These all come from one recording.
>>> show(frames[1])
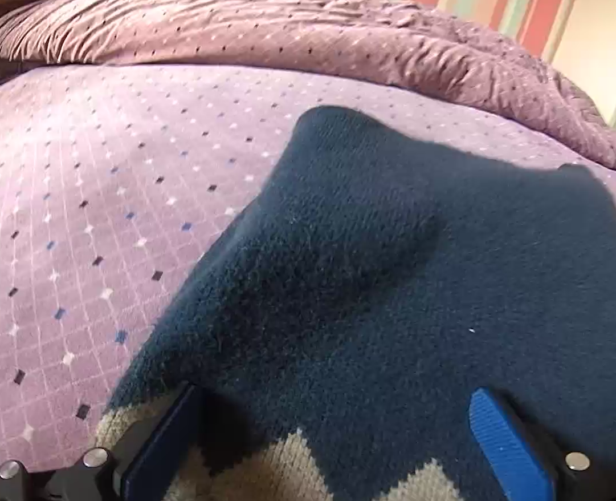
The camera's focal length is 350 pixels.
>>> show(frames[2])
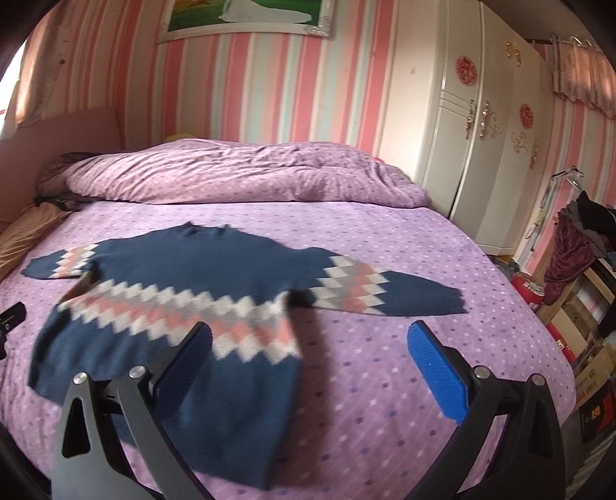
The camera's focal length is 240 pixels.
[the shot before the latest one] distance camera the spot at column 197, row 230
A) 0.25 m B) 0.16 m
A) 0.25 m
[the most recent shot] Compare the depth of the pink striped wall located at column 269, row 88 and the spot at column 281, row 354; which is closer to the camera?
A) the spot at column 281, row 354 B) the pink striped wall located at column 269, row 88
A) the spot at column 281, row 354
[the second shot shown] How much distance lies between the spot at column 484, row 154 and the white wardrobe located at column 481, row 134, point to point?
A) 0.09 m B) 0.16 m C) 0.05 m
B) 0.16 m
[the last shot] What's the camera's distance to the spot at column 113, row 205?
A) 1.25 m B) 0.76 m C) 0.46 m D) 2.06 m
B) 0.76 m
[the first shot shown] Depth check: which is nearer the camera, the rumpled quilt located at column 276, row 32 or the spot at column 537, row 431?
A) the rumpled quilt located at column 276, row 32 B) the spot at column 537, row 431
B) the spot at column 537, row 431
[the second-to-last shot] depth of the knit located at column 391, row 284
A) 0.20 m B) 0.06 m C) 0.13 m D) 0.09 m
C) 0.13 m
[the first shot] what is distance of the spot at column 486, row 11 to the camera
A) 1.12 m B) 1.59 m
A) 1.12 m
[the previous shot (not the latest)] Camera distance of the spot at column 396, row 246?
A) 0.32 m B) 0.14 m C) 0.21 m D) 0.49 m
B) 0.14 m
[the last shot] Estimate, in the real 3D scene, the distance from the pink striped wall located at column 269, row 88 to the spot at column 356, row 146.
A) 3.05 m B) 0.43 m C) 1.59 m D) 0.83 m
D) 0.83 m
